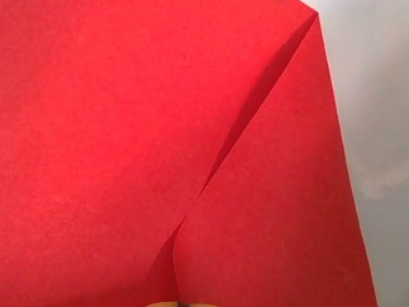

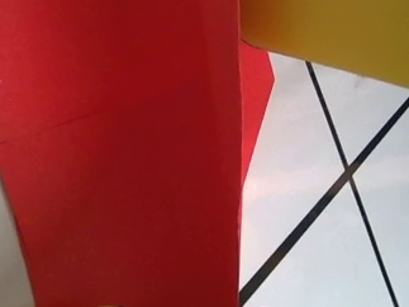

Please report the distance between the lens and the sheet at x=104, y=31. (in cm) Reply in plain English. Approximately 10.8 cm.
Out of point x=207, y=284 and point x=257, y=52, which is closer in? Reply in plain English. The closer one is point x=207, y=284.
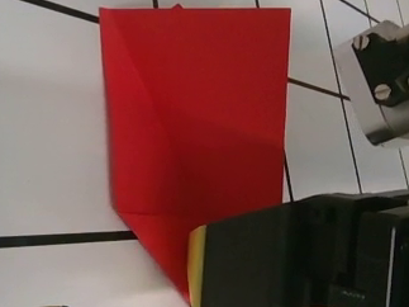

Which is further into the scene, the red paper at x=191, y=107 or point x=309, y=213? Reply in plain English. The red paper at x=191, y=107 sits farther back.
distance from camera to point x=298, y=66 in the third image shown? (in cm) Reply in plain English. Somewhere near 36.8 cm.
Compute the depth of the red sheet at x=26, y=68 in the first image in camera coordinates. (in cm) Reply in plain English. Its depth is about 9.7 cm.
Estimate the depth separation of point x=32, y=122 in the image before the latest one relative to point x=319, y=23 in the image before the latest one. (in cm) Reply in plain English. The gap is 2.7 cm.
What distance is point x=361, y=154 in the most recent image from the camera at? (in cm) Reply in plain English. Somewhere near 41.0 cm.
